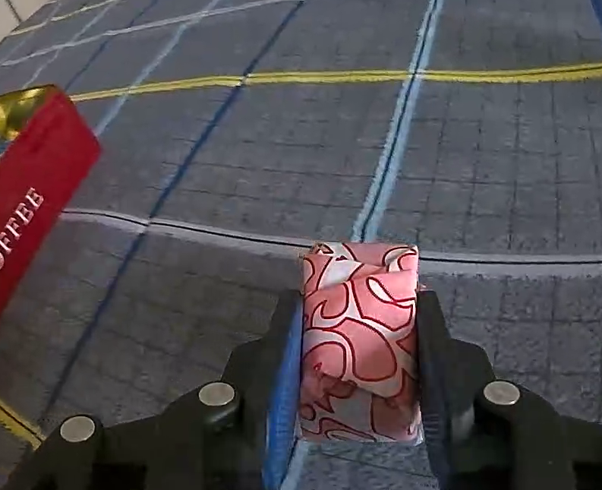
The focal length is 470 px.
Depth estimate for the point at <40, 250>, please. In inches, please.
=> ~8.7 inches.
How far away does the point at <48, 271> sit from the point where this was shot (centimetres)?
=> ~21.1 centimetres.
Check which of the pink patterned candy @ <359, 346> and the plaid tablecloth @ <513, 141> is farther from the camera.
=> The plaid tablecloth.
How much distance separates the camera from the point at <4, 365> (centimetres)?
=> ~18.4 centimetres.
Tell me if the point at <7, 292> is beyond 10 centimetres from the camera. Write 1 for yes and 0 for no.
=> 1
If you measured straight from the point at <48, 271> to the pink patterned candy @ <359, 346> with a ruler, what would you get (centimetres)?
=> ~18.3 centimetres.
